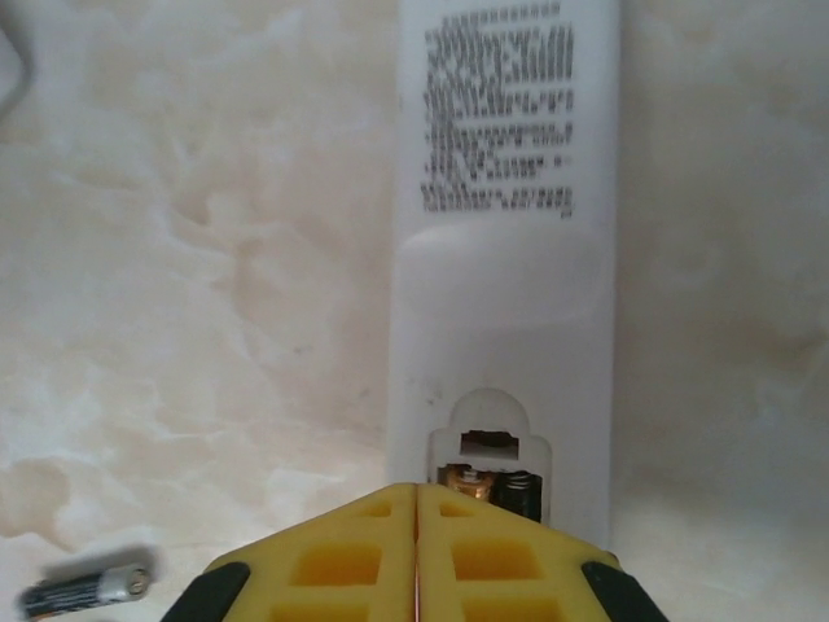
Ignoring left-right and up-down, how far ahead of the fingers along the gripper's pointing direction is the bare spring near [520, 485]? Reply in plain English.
Around 0.9 cm forward.
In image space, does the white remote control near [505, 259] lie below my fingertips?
No.
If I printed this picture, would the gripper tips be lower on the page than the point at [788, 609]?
No.
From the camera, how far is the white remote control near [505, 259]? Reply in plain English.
It's roughly 10.4 cm from the lens.
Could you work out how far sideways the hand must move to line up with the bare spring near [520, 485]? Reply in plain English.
Something like 2.1 cm to the right.
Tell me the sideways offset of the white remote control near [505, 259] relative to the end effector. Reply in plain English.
1.8 cm to the right or so.
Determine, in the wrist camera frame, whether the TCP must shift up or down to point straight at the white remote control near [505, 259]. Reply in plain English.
Up from the camera's view.
